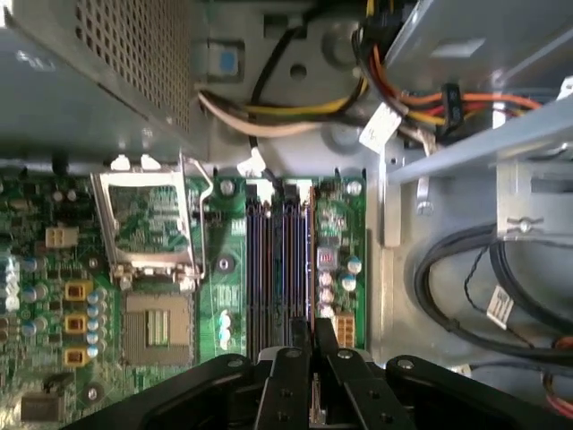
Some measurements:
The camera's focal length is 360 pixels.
**The motherboard at x=54, y=270 further away than the spot at x=439, y=19? Return a boolean.**
true

**In this picture, how far from the camera is the open processor socket at x=153, y=225? I need it in centimeters. Reply in plain English.**
Depth: 20.1 centimetres.

**How much distance separates the camera from the spot at x=438, y=32? I need it in centimeters. Reply in plain English.**
Somewhere near 13.2 centimetres.

**distance the open processor socket at x=153, y=225 and the motherboard at x=54, y=270
I need it in centimeters. Reply in plain English.**
6.3 centimetres or so.

